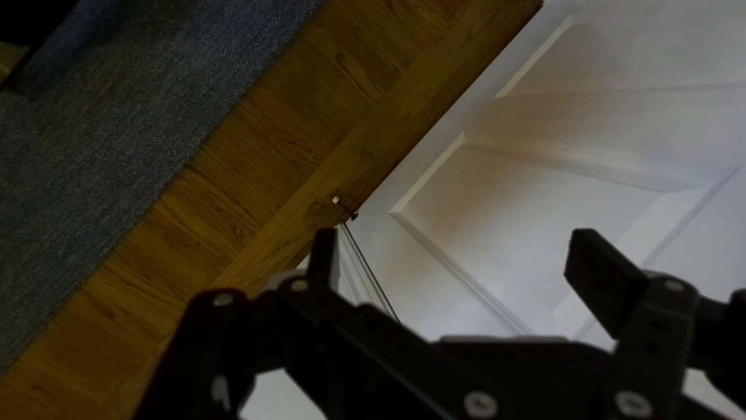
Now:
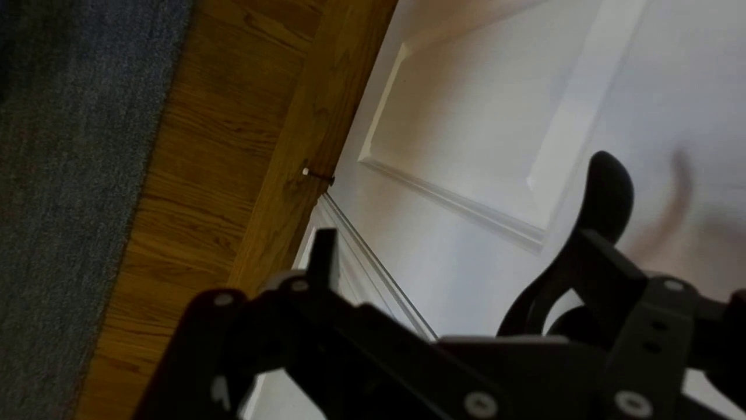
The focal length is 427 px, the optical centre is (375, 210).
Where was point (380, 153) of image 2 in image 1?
[413, 215]
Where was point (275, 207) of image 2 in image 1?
[296, 219]
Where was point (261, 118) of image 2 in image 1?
[316, 140]
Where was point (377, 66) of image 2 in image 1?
[429, 136]
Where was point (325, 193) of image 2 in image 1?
[343, 224]
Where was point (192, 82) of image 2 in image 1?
[271, 89]
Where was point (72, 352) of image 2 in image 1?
[63, 279]
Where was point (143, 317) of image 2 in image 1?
[139, 271]
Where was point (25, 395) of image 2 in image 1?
[2, 302]
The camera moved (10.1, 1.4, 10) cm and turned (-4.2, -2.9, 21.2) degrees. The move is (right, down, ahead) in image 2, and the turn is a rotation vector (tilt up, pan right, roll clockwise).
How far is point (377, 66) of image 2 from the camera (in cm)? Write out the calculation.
In image 1: (429, 136)
Lens distortion: small
Corrected for the turn = (429, 136) rotated by (4.2, 2.9, -21.2) degrees = (415, 84)
Disparity in x = 415 − 377 = 38 px
Pixels from centre = 415 − 375 = 40 px
Depth = (focal length × move right − pixels from centre × move ahead) ÷ disparity = (427 × 10.1 − 40 × 10) ÷ 38 = (4312.7 − 400) ÷ 38 = 3912.7 ÷ 38 = 103.0 cm
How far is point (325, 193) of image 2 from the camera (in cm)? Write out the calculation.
In image 1: (343, 224)
Lens distortion: small
Corrected for the turn = (343, 224) rotated by (4.2, 2.9, -21.2) degrees = (366, 200)
Disparity in x = 366 − 325 = 41 px
Pixels from centre = 366 − 375 = -9 px
Depth = (focal length × move right − pixels from centre × move ahead) ÷ disparity = (427 × 10.1 − (-9) × 10) ÷ 41 = (4312.7 − (-90)) ÷ 41 = 4402.7 ÷ 41 = 107.4 cm
